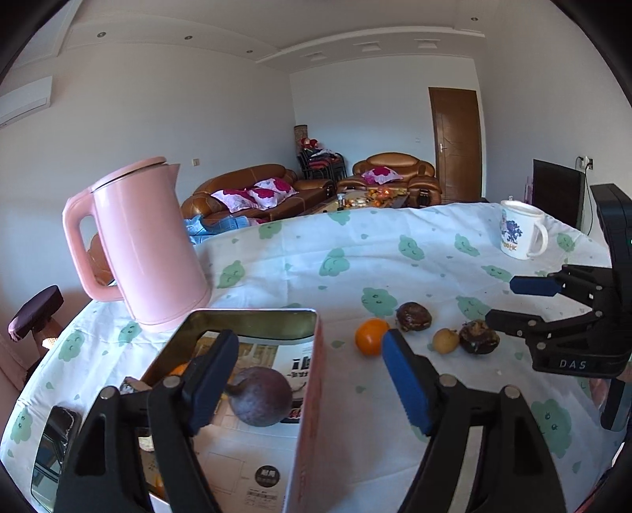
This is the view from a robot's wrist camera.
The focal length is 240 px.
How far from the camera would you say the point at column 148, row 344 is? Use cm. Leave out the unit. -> 26.4
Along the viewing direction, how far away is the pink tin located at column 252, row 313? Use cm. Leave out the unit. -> 24.1
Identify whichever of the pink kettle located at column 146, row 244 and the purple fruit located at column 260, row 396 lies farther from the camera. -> pink kettle
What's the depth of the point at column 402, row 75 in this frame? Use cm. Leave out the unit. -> 294.2
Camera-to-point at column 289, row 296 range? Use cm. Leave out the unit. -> 33.1
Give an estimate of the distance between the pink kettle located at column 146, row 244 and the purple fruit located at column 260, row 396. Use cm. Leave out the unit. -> 23.8
